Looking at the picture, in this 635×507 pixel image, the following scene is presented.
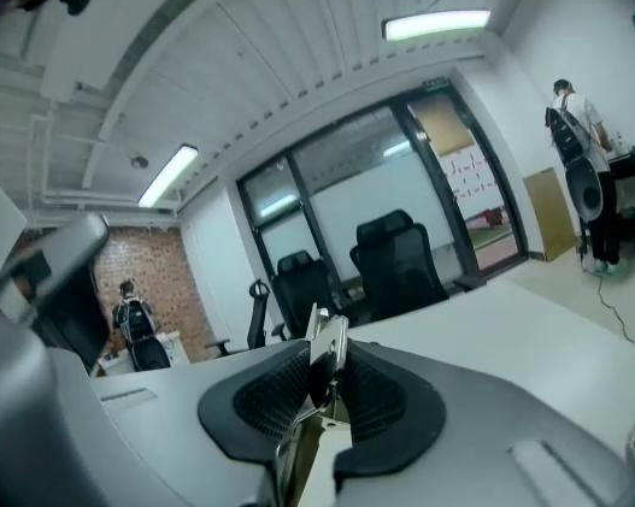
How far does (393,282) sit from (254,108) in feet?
7.886

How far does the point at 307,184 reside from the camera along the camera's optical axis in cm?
241.9

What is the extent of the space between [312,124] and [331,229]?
1.457 m

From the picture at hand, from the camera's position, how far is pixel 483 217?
1725 millimetres

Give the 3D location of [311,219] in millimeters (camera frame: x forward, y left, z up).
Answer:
(2355, 80, 445)

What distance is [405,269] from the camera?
41.86 inches

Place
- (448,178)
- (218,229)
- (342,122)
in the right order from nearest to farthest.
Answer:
(448,178), (342,122), (218,229)

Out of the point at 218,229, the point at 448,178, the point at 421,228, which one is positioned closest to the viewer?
the point at 421,228

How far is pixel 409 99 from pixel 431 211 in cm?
160.0

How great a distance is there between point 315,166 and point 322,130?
1.780ft

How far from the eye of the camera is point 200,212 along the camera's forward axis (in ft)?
8.630

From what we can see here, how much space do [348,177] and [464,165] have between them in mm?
1515

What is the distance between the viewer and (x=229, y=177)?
2571mm

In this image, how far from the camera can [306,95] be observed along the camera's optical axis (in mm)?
1842

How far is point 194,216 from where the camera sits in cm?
268.2

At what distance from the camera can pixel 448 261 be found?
1.951m

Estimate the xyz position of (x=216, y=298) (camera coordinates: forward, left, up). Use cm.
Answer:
(262.7, 160.3, -70.4)

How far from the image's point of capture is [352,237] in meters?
2.273

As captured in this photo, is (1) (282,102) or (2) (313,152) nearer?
(1) (282,102)

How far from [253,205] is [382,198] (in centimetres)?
189.9

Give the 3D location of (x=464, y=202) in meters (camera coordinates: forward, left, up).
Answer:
(1.796, -1.792, 0.622)

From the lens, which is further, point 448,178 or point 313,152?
point 313,152
